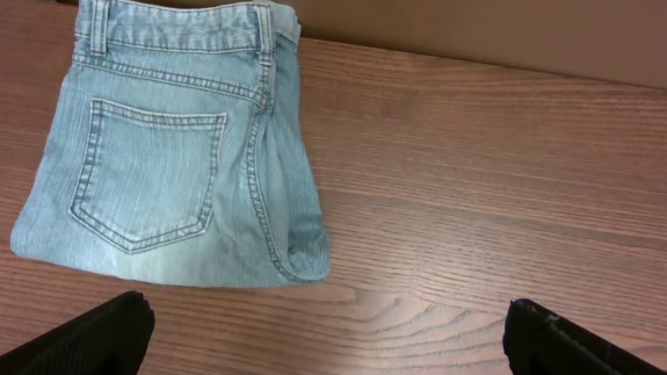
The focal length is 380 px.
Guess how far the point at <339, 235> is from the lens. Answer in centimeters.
35.4 cm.
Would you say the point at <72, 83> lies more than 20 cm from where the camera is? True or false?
True.
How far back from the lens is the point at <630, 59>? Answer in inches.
13.9 in.
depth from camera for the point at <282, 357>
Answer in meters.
0.324 m.
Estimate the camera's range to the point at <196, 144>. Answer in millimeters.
333 mm.
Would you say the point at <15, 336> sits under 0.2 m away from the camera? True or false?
False.
